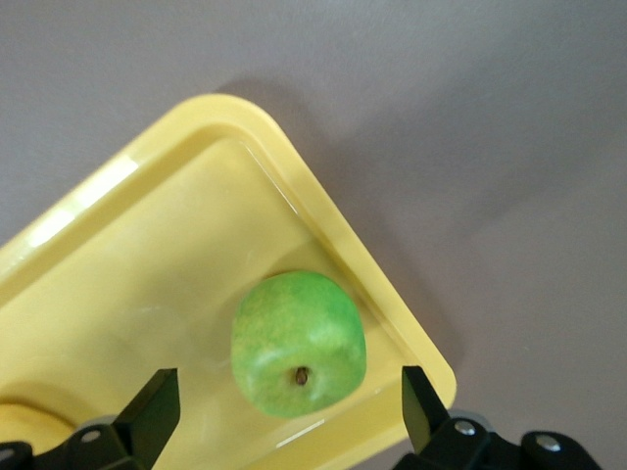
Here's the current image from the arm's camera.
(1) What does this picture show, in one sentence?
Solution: It shows a robot or hand-held gripper's view of a yellow tray on a grey surface, with a green apple and part of a yellowish object inside.
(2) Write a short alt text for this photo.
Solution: A green apple in a yellow tray, seen from above between black gripper fingers.
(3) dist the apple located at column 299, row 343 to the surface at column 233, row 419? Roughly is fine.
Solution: 15 cm
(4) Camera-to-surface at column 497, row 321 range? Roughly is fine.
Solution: 28 cm
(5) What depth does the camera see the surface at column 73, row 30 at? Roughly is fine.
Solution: 20 cm
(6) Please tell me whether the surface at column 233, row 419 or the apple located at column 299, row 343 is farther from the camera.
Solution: the surface at column 233, row 419
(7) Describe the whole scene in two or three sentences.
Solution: A green apple sits in a shiny yellow tray with rounded corners, which rests on a plain grey surface. Part of a rounded yellowish object is visible in the tray at the lower left. Two black gripper fingers reach in from the bottom edge of the view.
